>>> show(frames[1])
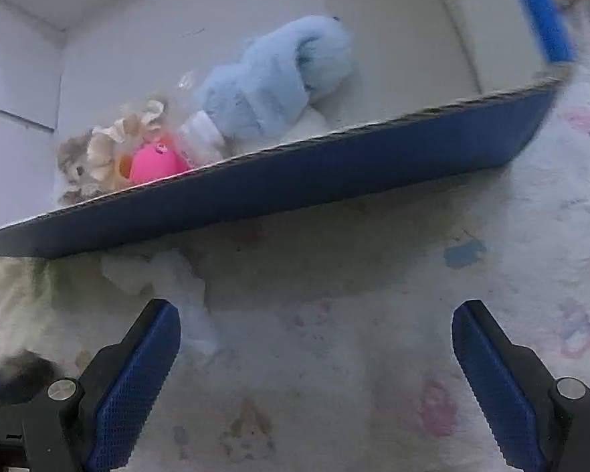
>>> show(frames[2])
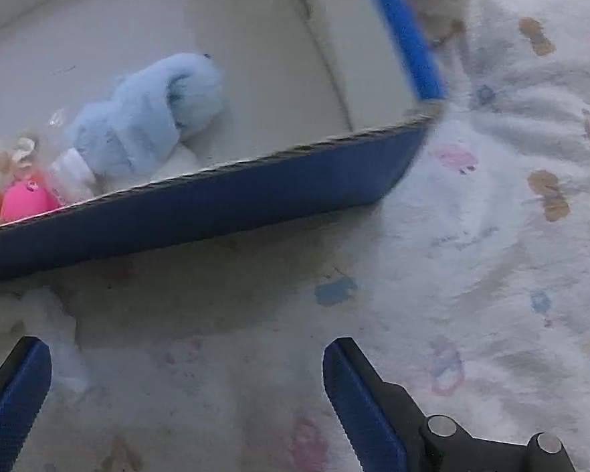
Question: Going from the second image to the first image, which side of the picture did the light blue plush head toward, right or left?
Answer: right

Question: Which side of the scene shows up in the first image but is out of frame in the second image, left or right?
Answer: left

